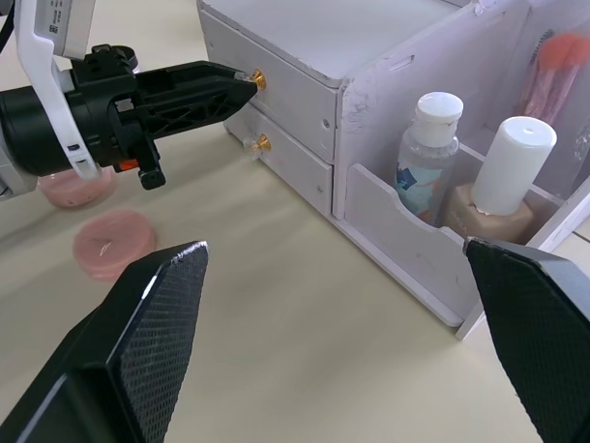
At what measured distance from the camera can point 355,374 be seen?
21.0 centimetres

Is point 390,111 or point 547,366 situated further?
point 390,111

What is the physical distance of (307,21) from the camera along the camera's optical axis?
246 millimetres

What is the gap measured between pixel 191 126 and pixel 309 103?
7.7cm

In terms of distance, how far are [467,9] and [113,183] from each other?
0.296 metres

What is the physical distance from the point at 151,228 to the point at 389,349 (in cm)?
18.4

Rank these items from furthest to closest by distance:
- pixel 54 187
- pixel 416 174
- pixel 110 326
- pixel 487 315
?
1. pixel 54 187
2. pixel 416 174
3. pixel 487 315
4. pixel 110 326

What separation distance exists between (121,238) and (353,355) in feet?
0.594

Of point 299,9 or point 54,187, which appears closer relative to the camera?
point 299,9

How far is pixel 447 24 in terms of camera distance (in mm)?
226

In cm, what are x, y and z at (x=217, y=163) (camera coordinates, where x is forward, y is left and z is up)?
(33.6, 6.9, 5.1)

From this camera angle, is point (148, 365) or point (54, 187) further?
point (54, 187)

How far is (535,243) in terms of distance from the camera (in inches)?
7.17

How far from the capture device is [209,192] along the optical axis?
312 millimetres

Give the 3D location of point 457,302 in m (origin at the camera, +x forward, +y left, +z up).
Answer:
(0.210, -0.092, -0.045)

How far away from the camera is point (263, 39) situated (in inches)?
9.14

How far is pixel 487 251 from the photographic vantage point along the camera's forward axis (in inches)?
3.54

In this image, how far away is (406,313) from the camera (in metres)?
0.234

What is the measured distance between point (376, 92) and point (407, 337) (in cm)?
14.6

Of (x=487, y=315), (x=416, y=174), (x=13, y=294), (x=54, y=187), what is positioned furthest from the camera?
(x=54, y=187)

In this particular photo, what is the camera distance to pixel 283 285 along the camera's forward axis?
251 mm

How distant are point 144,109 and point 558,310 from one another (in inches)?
8.42

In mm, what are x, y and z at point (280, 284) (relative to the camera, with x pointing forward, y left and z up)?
(252, 9, -42)
